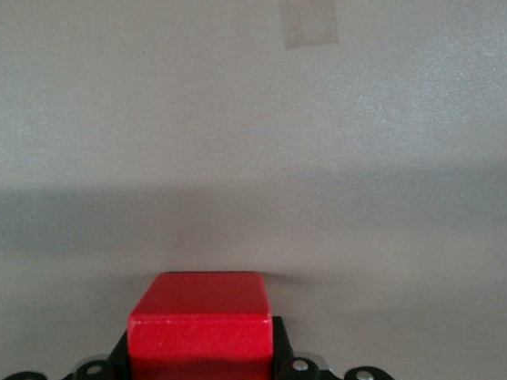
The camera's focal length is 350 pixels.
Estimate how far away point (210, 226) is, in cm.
16.3
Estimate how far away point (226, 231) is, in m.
0.16
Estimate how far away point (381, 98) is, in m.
0.16
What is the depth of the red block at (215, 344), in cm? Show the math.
Actual size ≈ 5.0 cm
Endpoints: (128, 344), (272, 344)
Size in the image = 272 − 128 = 144 px
Depth = focal length × actual size / size in the image = 350 × 5.0 / 144 = 12.2 cm
